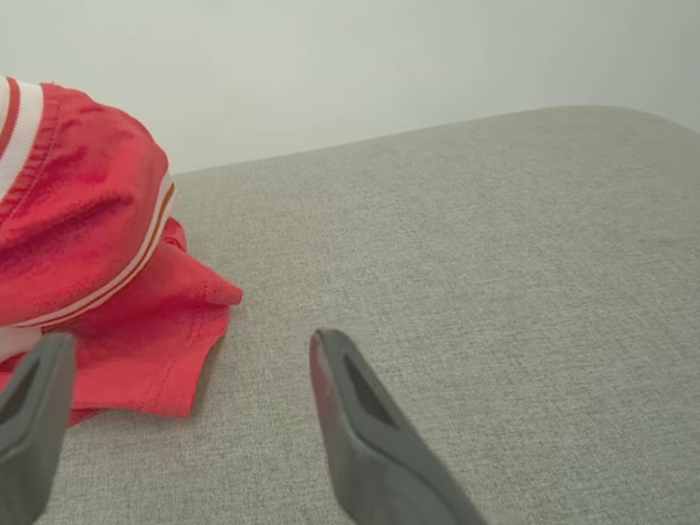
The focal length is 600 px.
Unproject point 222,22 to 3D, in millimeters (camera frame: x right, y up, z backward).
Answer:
(-122, 228, -577)

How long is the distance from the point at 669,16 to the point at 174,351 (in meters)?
0.617

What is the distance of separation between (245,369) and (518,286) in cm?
12.9

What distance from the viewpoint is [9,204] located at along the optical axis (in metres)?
0.194

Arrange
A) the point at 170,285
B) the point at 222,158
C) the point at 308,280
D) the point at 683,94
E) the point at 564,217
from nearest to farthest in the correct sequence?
the point at 170,285 < the point at 308,280 < the point at 564,217 < the point at 222,158 < the point at 683,94

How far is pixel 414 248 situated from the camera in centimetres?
32.1

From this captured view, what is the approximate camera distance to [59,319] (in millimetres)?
210

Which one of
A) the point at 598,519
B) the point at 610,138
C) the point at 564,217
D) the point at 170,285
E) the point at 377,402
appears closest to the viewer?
the point at 377,402

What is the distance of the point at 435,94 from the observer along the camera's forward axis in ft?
2.130

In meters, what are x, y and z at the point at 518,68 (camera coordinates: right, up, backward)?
(0.157, 0.187, -0.654)

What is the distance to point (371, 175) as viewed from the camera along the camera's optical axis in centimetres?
41.2

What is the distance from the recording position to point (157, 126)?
0.604 meters

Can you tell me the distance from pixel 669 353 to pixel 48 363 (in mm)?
234

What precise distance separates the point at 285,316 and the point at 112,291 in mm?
84

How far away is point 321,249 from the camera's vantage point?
0.322 meters

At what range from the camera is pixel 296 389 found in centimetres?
23.4

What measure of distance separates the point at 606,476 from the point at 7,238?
216 mm

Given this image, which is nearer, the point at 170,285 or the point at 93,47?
the point at 170,285

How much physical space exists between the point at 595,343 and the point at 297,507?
13.7 centimetres

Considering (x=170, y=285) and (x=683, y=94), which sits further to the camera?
(x=683, y=94)

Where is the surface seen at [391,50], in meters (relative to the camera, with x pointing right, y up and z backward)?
(0.035, 0.203, -0.620)

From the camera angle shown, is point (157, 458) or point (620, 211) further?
point (620, 211)

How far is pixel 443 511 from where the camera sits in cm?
7.3
